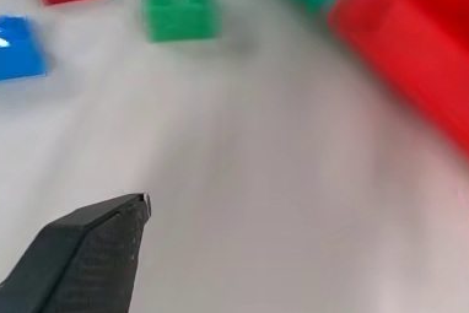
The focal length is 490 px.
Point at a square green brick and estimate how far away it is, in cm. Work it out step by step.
Position in the image: (179, 6)
Edges: (142, 3), (214, 0)
Apparent size = √((214 - 142)² + (3 - 0)²) = 72 px
Actual size ≈ 3.2 cm
Depth = focal length · actual size / apparent size = 490 · 3.2 / 72 = 21.8 cm
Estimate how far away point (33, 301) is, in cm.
6.1
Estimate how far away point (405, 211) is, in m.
0.198
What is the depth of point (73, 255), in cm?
6.8
